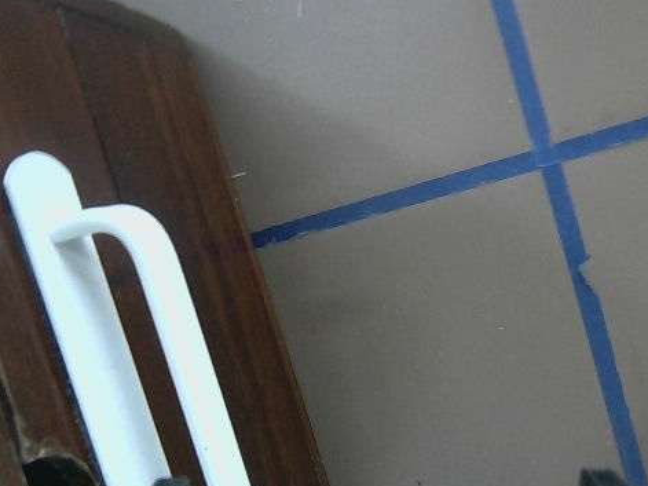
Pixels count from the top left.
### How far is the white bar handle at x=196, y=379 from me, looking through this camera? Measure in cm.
The depth is 19.6 centimetres.

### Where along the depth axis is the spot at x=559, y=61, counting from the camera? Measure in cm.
That's 29.9 centimetres.

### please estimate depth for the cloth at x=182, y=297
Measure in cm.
No cloth in view, so I can't say.

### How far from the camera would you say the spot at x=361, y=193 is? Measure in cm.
Somewhere near 33.3 centimetres.

